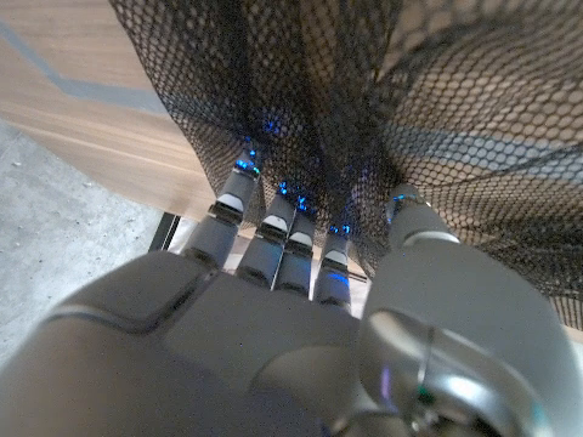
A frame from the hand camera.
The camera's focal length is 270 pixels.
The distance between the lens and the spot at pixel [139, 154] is 28.0 cm.
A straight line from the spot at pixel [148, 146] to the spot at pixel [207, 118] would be 13.4 cm long.
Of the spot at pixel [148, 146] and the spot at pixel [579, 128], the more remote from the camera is the spot at pixel [148, 146].
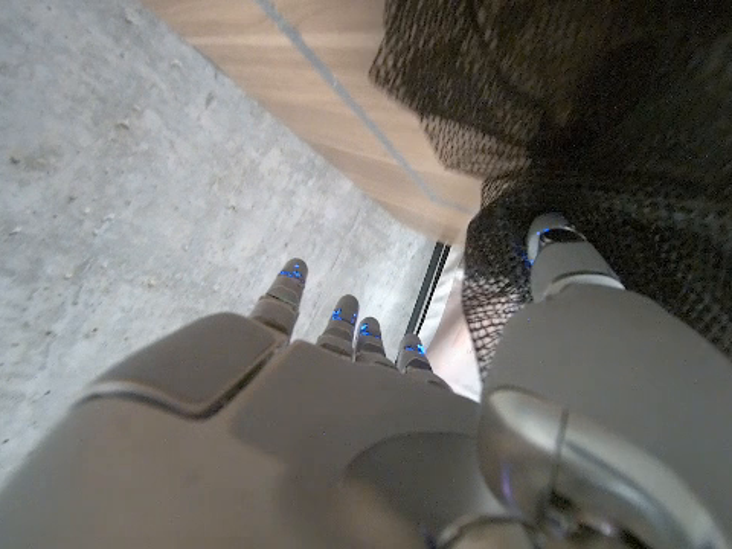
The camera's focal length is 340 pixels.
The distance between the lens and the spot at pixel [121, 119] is 42.0 cm.
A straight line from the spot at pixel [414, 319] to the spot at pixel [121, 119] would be 58.7 cm long.
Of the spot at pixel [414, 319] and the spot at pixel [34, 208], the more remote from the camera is the spot at pixel [414, 319].
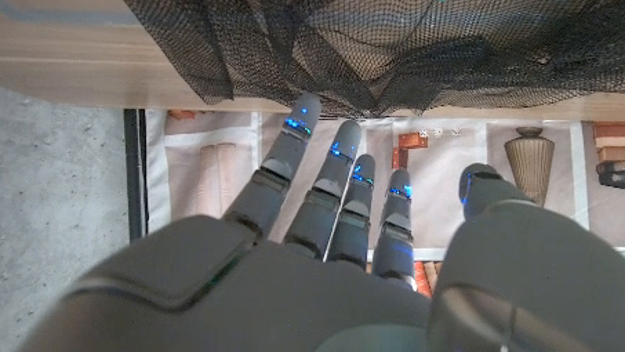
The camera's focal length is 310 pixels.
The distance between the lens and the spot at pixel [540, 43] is 23.4 cm.
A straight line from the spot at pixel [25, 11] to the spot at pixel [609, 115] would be 66.1 cm long.
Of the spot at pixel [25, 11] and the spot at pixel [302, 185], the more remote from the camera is the spot at pixel [302, 185].
